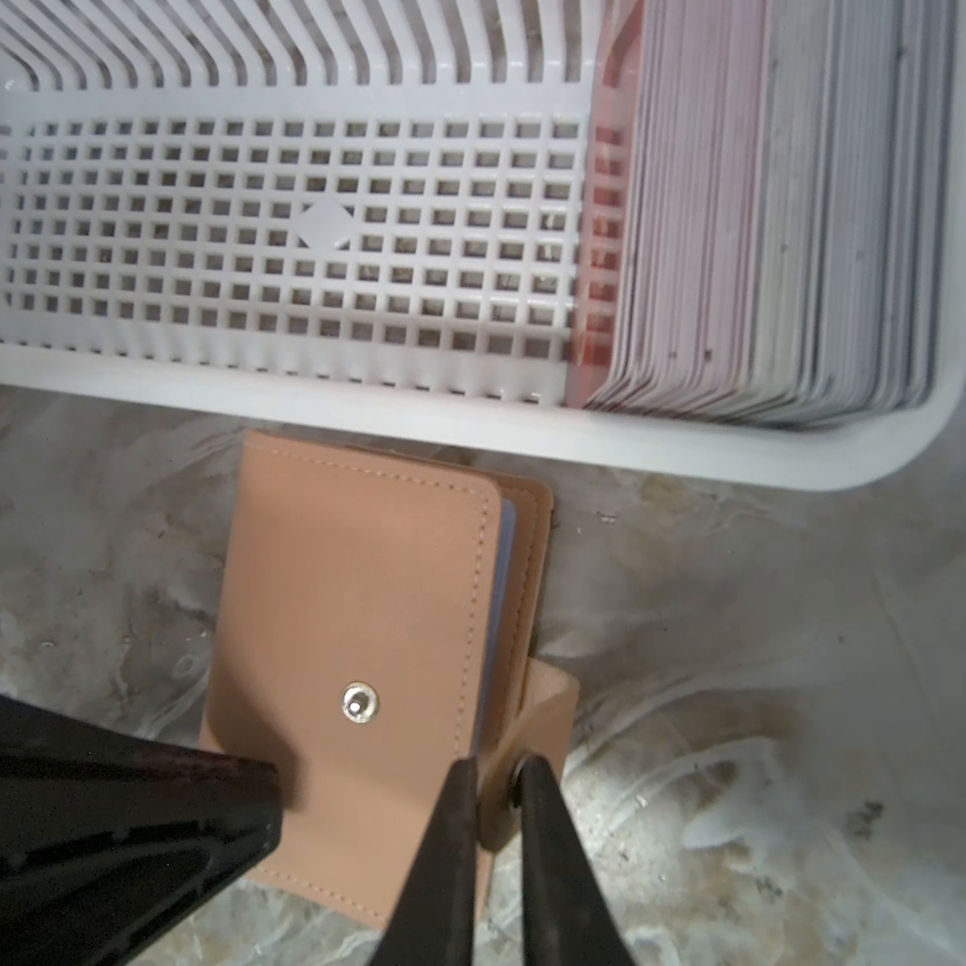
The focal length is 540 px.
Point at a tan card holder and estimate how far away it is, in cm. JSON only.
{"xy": [352, 632], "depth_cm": 12.4}
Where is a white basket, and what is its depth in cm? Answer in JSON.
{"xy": [233, 206], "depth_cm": 15.4}
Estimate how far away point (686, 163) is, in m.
0.08
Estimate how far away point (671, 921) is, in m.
0.13
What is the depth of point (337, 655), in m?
0.12
